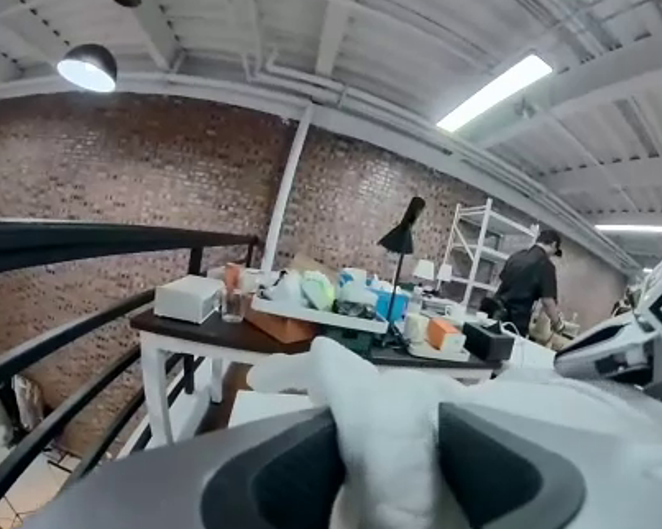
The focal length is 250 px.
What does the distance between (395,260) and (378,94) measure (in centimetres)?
203.8

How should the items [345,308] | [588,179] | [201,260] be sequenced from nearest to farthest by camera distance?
[345,308] → [201,260] → [588,179]

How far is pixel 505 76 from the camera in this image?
113.3cm

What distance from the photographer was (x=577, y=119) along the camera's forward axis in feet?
5.22

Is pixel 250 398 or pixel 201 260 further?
pixel 201 260

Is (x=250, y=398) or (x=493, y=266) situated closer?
(x=250, y=398)

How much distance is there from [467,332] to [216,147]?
299.8 centimetres

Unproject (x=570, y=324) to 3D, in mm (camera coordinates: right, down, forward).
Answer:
(3923, 953, 2862)

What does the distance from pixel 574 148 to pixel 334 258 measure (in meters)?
3.26

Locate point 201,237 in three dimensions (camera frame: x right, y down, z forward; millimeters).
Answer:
(-625, -134, 1178)

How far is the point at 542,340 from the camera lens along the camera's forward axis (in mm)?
1465

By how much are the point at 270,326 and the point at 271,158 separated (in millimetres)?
2487

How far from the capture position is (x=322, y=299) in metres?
0.69

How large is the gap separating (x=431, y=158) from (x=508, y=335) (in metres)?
2.77

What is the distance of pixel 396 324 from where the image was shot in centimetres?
96.5

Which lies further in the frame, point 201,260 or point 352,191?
point 352,191

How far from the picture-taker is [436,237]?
9.900 ft

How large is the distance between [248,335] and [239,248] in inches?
88.48

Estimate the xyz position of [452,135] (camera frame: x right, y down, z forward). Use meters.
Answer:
(1.288, -1.476, 2.407)

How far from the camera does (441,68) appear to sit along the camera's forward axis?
1.92 metres

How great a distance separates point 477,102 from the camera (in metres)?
1.49

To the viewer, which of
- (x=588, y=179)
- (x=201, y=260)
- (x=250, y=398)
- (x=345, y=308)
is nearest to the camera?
(x=250, y=398)

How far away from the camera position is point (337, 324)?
65.1 centimetres
